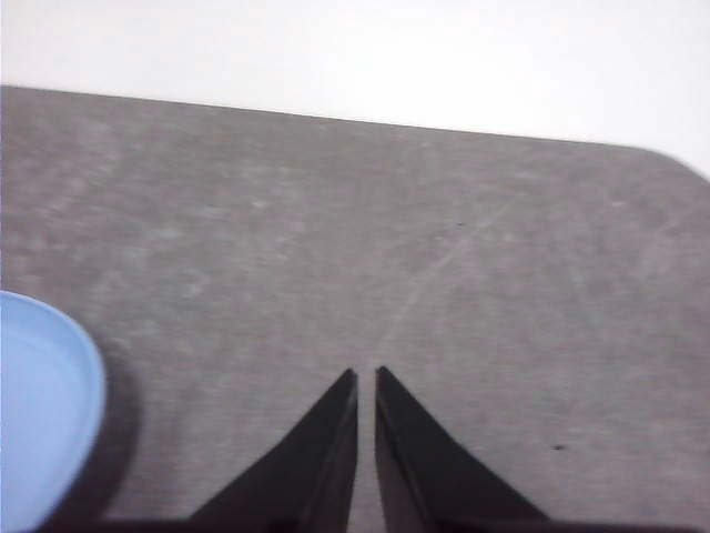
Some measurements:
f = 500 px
[request] how much do we shift the wrist sideways to center the fingers on the blue plate at pixel (39, 405)
(Unit: millimeters)
[reply] It's 158 millimetres to the left.
[request] Estimate how much forward motion is left before the fingertips come level with the blue plate at pixel (39, 405). (Unit: millimeters)
[reply] 98 millimetres forward.
